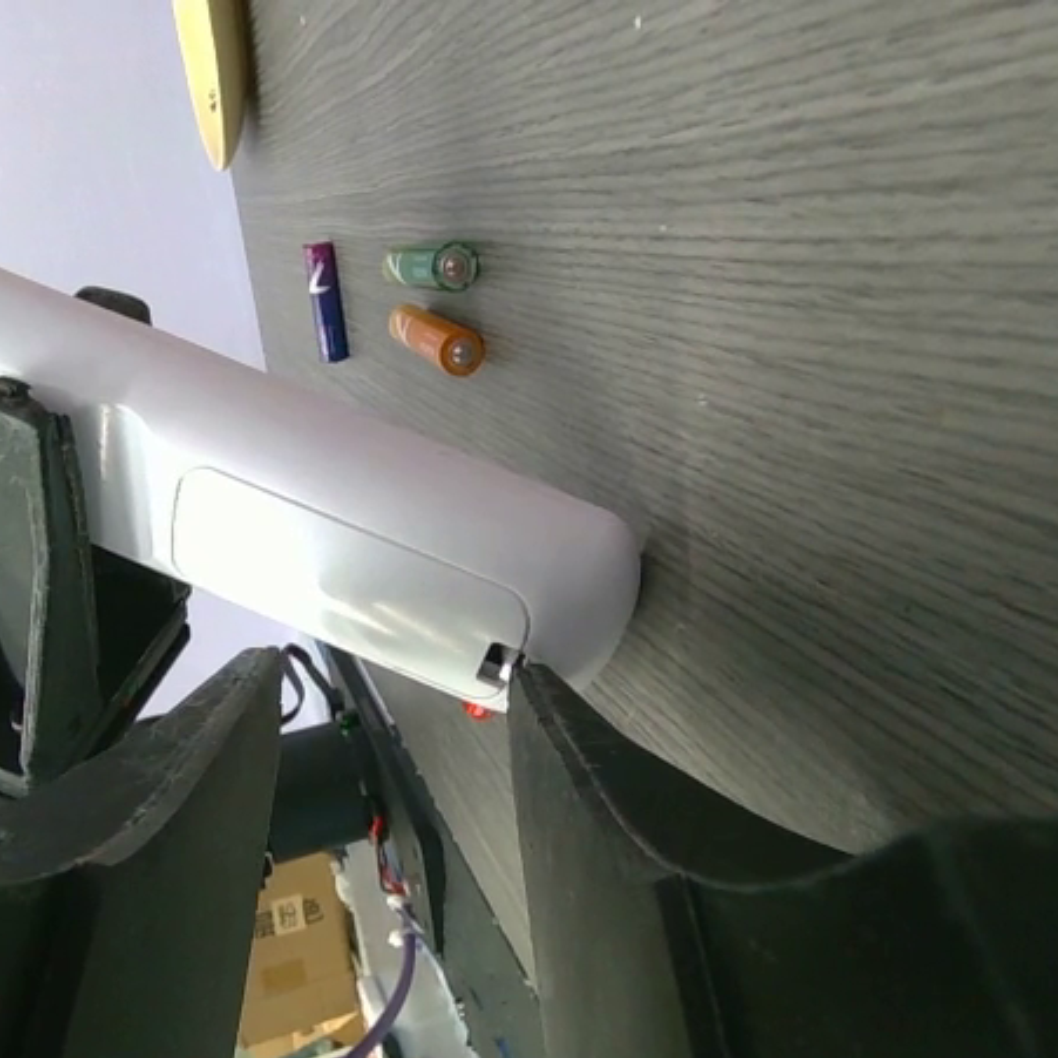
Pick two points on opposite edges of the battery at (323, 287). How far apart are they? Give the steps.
Physical size ≈ 4.1 cm
Edges: (318, 245), (334, 361)
Size in the image = √((334 − 318)² + (361 − 245)²) = 117 px
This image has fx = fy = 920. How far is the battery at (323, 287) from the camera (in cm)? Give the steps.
Distance from the camera = focal length × physical size ÷ size in the image = 920 × 4.1 ÷ 117 = 32.2 cm
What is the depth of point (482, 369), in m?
0.204
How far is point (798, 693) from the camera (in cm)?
11.5
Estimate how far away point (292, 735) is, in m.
0.462
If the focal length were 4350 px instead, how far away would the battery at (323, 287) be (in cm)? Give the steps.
Distance from the camera = focal length × physical size ÷ size in the image = 4350 × 4.1 ÷ 117 = 152.4 cm
